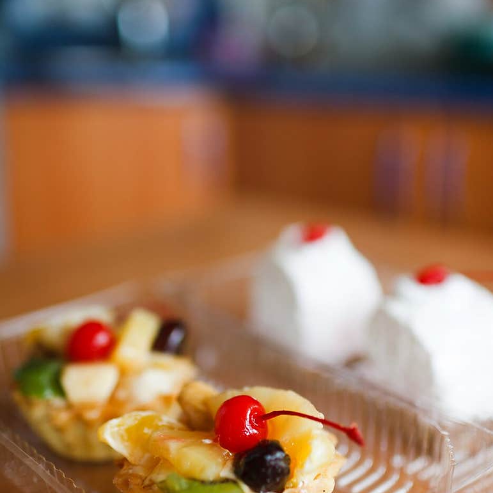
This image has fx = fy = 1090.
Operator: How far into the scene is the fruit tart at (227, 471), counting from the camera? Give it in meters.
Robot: approx. 0.313 m
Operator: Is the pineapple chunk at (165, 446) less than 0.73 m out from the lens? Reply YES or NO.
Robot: YES
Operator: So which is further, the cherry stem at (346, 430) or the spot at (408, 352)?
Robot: the spot at (408, 352)
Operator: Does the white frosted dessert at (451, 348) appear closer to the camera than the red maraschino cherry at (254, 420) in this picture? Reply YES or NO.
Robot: NO
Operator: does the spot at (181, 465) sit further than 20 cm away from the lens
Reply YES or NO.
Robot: YES
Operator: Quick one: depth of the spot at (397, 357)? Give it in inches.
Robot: approx. 16.1 in
